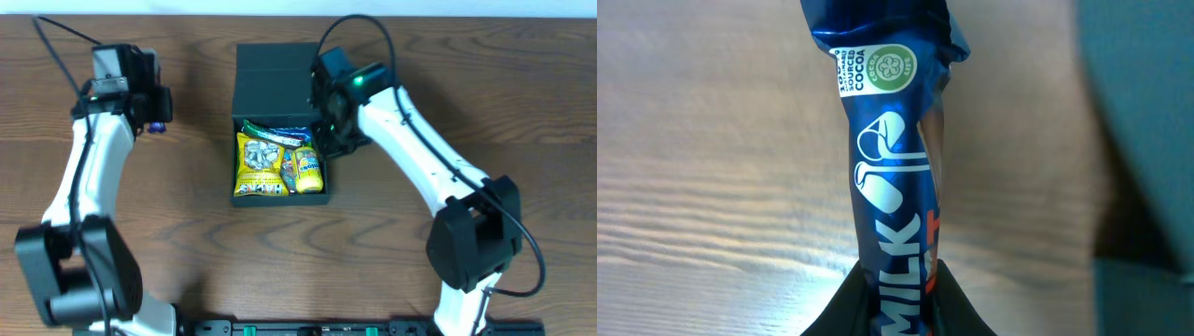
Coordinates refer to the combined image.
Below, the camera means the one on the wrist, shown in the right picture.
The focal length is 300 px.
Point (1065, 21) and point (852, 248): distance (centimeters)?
About 25.7 cm, straight-line.

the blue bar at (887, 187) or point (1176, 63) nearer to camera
the blue bar at (887, 187)

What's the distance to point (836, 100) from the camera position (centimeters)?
24.5 cm from the camera.

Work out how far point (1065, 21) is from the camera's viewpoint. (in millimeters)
Roughly 255 mm from the viewpoint.

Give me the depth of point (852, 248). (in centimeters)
About 22.8 cm from the camera.

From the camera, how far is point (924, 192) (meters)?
That's 0.067 m.

